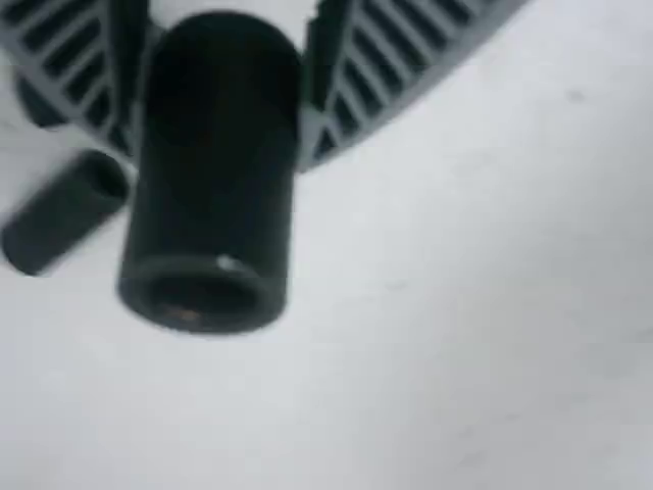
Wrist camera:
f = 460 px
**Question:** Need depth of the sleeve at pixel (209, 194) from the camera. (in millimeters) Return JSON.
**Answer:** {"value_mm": 95}

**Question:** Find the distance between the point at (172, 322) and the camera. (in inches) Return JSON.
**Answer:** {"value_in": 4.4}

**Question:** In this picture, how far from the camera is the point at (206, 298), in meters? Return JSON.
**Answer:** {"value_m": 0.113}

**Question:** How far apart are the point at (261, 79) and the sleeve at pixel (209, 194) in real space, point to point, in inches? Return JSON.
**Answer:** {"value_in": 1.4}

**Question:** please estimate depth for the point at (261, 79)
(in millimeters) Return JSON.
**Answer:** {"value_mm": 113}

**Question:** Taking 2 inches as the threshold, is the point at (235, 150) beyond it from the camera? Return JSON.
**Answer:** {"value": true}

